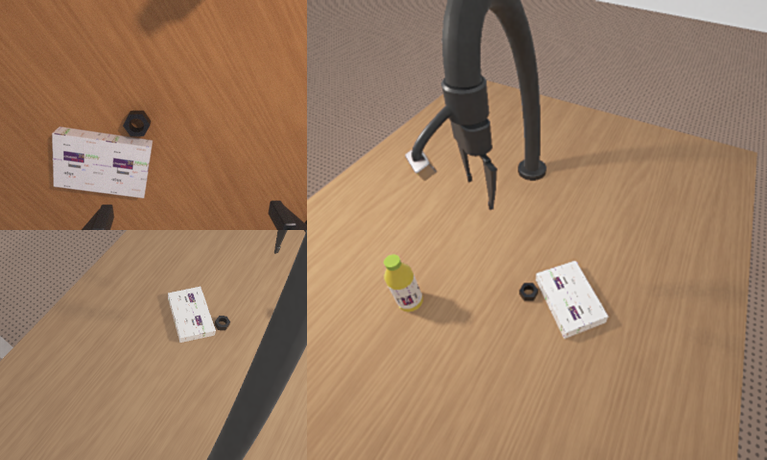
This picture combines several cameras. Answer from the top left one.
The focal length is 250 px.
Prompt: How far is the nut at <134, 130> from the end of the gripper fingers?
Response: about 30.6 centimetres

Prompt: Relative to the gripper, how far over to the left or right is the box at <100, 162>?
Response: 12.8 centimetres left

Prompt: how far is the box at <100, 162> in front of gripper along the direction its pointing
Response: about 27.3 centimetres

